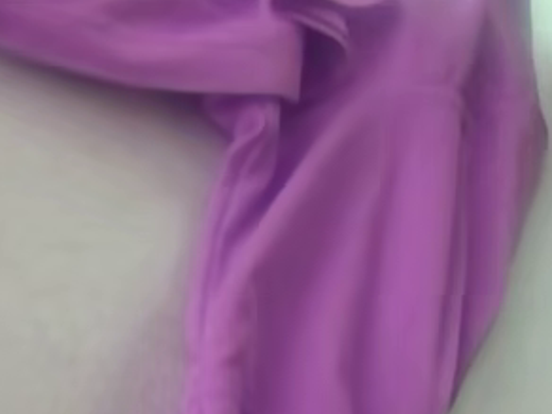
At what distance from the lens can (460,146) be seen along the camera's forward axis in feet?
0.828

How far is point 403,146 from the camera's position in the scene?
23.9 cm

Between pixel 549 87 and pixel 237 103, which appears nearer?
pixel 237 103

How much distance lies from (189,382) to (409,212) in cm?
9.8

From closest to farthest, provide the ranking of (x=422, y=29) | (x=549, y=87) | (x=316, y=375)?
(x=316, y=375) < (x=422, y=29) < (x=549, y=87)

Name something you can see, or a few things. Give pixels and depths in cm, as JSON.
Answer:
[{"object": "shirt", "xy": [362, 267], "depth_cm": 21.8}]

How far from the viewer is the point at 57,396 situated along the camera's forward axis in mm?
175

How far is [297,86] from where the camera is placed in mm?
227

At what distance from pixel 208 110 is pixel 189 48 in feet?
0.082

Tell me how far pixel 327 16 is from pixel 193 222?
9.0 centimetres

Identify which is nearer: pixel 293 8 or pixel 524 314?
pixel 293 8

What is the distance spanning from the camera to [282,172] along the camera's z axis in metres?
0.223

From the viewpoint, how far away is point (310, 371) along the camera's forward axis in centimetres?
20.0

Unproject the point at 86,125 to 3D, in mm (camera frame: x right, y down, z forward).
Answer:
(-61, -28, 209)

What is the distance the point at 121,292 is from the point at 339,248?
7.4 centimetres

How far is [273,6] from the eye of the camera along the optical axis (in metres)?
0.223

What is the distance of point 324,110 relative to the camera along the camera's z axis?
0.771 feet

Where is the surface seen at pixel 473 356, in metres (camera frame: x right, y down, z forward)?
(0.084, 0.055, 0.257)
